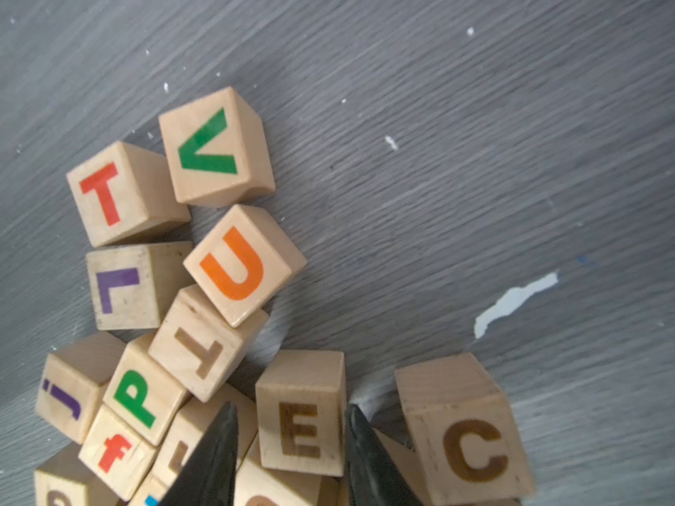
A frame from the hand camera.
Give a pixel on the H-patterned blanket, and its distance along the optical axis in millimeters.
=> I'd need a view that shows the H-patterned blanket, and this one doesn't.
Locate any crowded letter blocks and estimate the distance from the camera (millimeters).
=> <137, 284>, 97 mm
Kindly provide the distance between the surface at <176, 188> and the grey tabletop at <480, 154>. Use millimeters.
=> 108 mm
Camera distance of the surface at <199, 257> (millimeters)?
=> 94 mm
